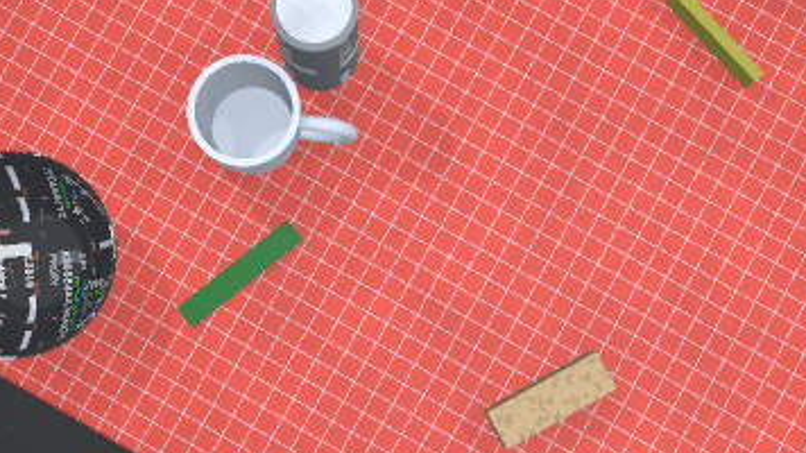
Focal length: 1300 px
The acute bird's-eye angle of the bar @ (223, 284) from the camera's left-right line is 39°.
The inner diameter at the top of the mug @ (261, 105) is 6 centimeters.
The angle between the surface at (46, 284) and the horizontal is 0°.
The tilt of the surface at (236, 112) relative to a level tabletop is 0°.
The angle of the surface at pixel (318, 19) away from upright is 90°.
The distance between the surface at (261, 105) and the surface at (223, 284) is 13 centimeters.
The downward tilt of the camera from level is 85°.
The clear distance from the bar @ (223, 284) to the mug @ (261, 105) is 4 centimeters.
